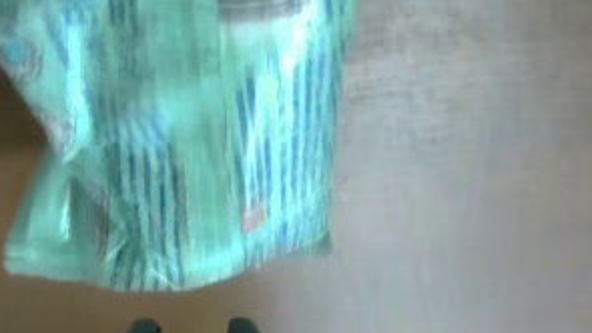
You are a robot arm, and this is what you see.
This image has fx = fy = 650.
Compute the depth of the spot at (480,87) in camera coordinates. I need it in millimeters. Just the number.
181
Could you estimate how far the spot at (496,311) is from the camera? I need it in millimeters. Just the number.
284
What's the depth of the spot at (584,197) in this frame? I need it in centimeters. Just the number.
23.3
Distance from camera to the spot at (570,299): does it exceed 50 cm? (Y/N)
N.
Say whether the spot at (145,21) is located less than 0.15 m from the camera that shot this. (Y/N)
Y.
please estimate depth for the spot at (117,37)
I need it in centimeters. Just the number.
9.8
